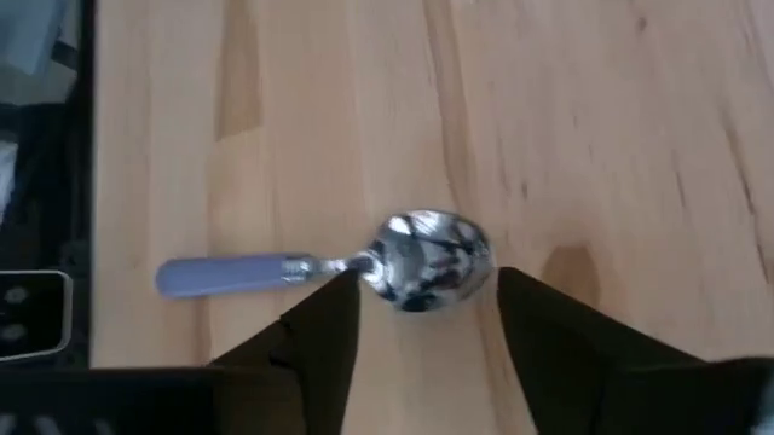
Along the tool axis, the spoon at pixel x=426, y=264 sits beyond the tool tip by 0.7 in.
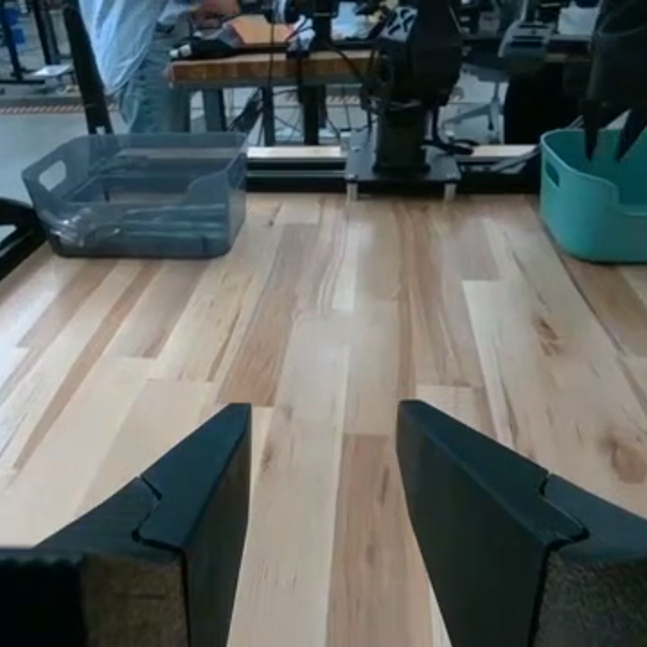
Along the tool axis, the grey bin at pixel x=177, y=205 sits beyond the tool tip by 17.1 in.
